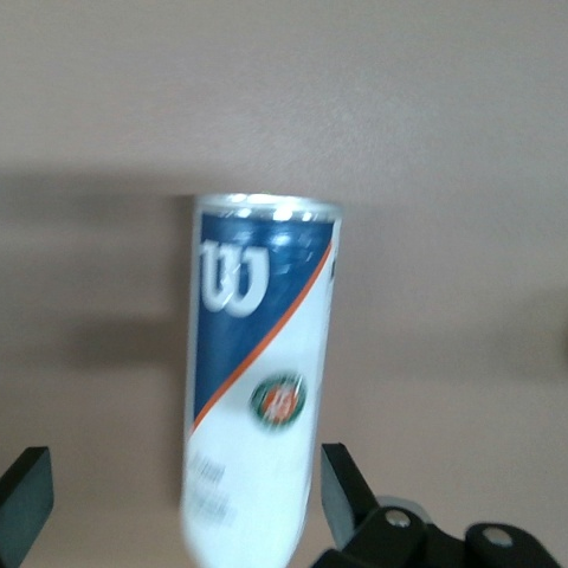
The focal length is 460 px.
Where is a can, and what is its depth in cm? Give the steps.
Location: (262, 404)
Edges: (187, 378), (320, 385)
Size in pixels = sqrt((320 - 187)**2 + (385 - 378)**2) = 133 px
Physical size ~ 6.6 cm
Distance = focal length * physical size / size in pixels = 460 * 6.6 / 133 = 22.8 cm
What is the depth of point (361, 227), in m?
0.264
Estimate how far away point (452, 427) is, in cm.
29.7
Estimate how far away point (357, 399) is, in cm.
29.1
